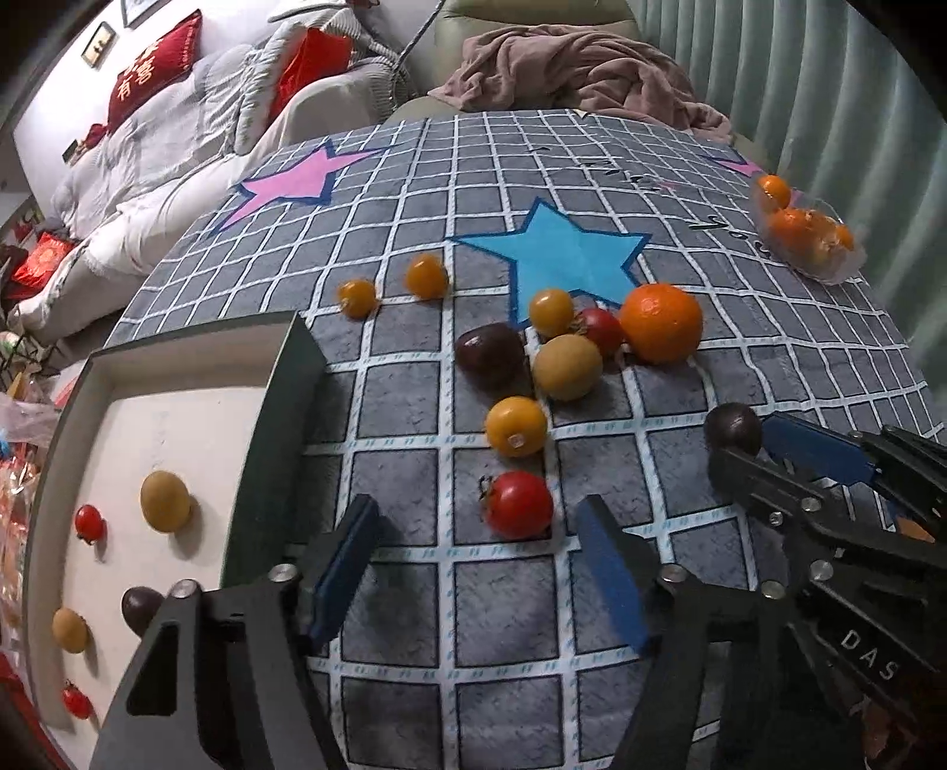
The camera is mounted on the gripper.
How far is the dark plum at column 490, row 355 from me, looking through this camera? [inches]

5.5in from the camera.

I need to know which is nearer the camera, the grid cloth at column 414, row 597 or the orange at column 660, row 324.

The grid cloth, I think.

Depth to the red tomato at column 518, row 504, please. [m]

It's about 0.109m away.

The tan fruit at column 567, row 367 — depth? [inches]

I'd estimate 5.3in.

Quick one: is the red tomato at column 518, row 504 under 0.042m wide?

Yes

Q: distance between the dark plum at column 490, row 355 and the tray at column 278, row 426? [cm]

About 8.4cm.

